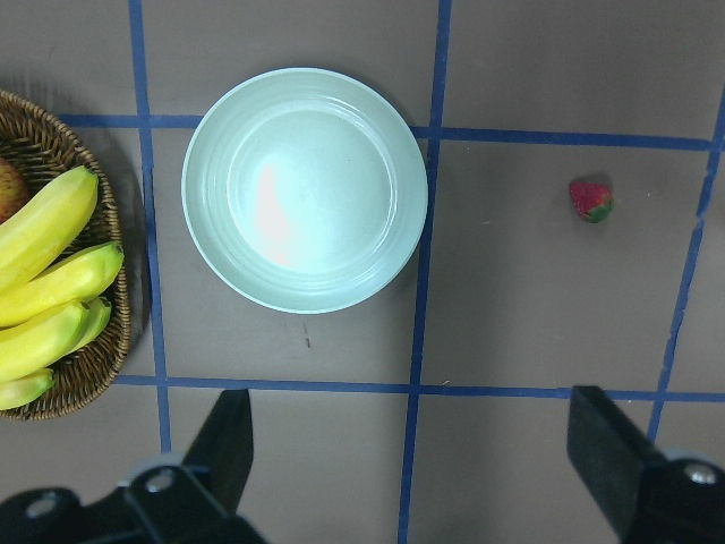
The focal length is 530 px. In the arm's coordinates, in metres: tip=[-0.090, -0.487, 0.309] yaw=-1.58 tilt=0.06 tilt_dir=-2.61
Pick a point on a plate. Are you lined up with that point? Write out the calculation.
Plate: at (306, 187)
Going straight down, the gripper lands at: (381, 224)
Offset right in the picture ≈ -0.062 m
Offset up in the picture ≈ 0.031 m
Picture right, in the arm's axes = (cos(yaw), sin(yaw)) = (cos(-1.58), sin(-1.58)) = (-0.009, -1.000)
Picture up, in the arm's axes = (-sin(yaw), cos(yaw)) = (1.000, -0.009)
Move = offset right * picture right + offset up * picture up = -0.062 * (-0.009, -1.000) + 0.031 * (1.000, -0.009) = (0.032, 0.062) m
Target = tip + move = (-0.090, -0.487) + (0.032, 0.062) = (-0.058, -0.425) m
Length of the move = sqrt(0.032^2 + 0.062^2) = 0.070 m
Lined up (within 0.02 m)? 0.070 >= 0.02, so no
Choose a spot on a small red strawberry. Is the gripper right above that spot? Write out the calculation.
Small red strawberry: at (593, 198)
Going straight down, the gripper lands at: (381, 224)
Offset right in the picture ≈ 0.171 m
Offset up in the picture ≈ 0.022 m
Picture right, in the arm's axes = (cos(yaw), sin(yaw)) = (cos(-1.58), sin(-1.58)) = (-0.009, -1.000)
Picture up, in the arm's axes = (-sin(yaw), cos(yaw)) = (1.000, -0.009)
Move = offset right * picture right + offset up * picture up = 0.171 * (-0.009, -1.000) + 0.022 * (1.000, -0.009) = (0.020, -0.171) m
Target = tip + move = (-0.090, -0.487) + (0.020, -0.171) = (-0.070, -0.658) m
Length of the move = sqrt(0.020^2 + (-0.171)^2) = 0.172 m
Lined up (within 0.02 m)? 0.172 >= 0.02, so no
